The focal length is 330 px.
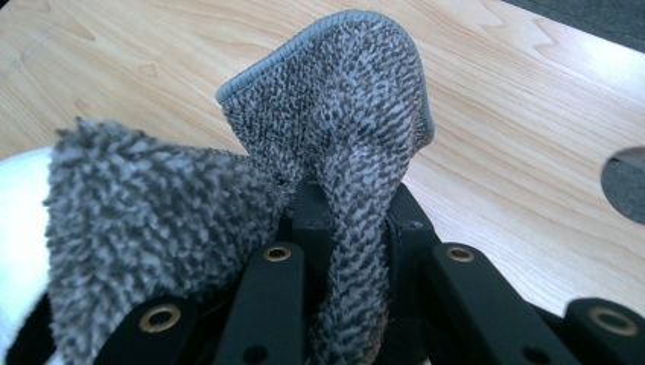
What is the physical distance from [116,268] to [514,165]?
219 millimetres

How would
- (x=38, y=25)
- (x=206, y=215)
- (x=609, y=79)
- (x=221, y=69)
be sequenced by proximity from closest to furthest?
(x=206, y=215)
(x=609, y=79)
(x=221, y=69)
(x=38, y=25)

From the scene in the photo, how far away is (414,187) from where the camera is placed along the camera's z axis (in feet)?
0.704

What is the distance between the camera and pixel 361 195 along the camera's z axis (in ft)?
0.273

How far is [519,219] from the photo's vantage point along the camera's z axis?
7.81 inches

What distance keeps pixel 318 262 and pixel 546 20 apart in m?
0.262

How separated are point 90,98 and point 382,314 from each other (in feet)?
1.028

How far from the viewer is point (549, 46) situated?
0.748 ft

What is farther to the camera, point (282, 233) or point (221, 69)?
point (221, 69)

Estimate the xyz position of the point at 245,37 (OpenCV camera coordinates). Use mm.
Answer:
(-63, -122, 274)

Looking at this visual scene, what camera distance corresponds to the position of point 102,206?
68 mm

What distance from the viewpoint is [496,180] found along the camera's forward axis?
20.7 centimetres

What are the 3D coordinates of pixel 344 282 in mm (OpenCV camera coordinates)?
(5, 23, 77)

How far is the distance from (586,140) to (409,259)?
19.9cm

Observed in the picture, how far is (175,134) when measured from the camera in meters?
0.256

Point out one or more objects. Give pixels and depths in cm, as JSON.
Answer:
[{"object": "cloth", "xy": [343, 98], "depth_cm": 9.0}, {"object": "tabletop", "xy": [625, 183], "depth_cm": 19.6}, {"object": "plush", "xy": [142, 222], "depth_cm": 6.8}]

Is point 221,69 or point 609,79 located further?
point 221,69

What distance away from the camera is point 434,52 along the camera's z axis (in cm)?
24.1
